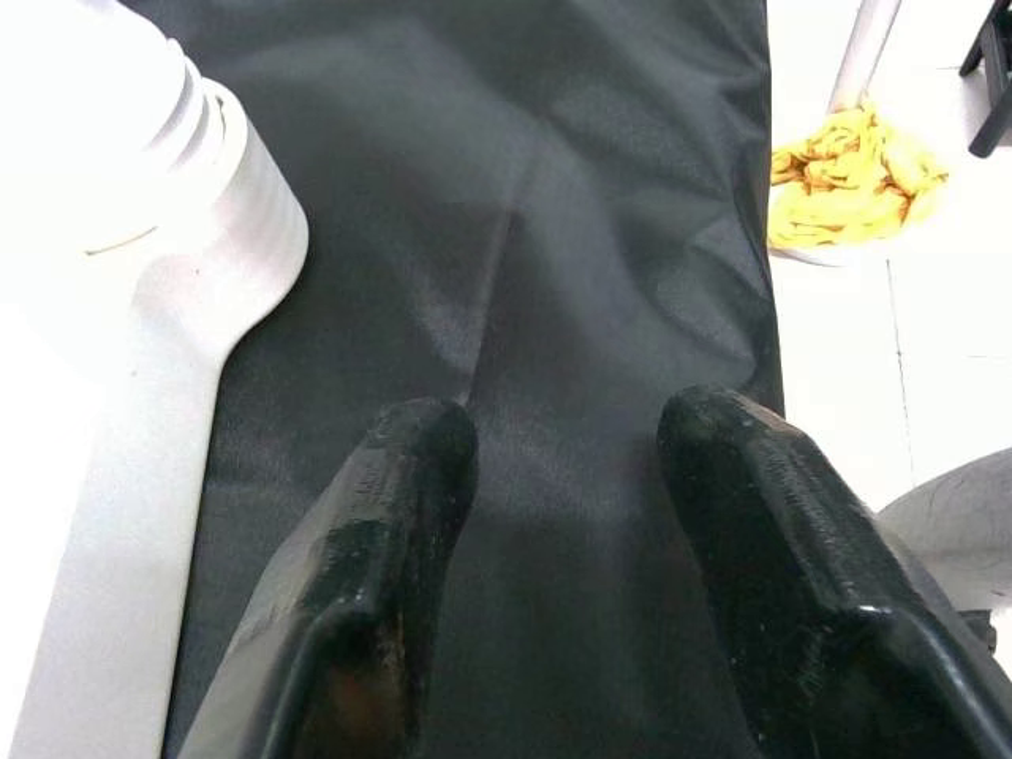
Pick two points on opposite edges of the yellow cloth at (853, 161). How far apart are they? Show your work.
Physical span ≈ 18.4 cm
Opposite edges: (849, 111), (860, 240)
Span in the image = √((860 − 849)² + (240 − 111)²) = 129 px
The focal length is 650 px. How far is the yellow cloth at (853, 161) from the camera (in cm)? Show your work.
Distance from the camera = focal length × physical span / span in the image = 650 × 18.4 / 129 = 92.7 cm
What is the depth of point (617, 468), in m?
0.119
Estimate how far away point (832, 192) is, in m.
0.903
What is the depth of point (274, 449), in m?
0.121
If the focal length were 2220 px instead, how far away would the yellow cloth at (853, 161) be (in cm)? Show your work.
Distance from the camera = focal length × physical span / span in the image = 2220 × 18.4 / 129 = 316.7 cm
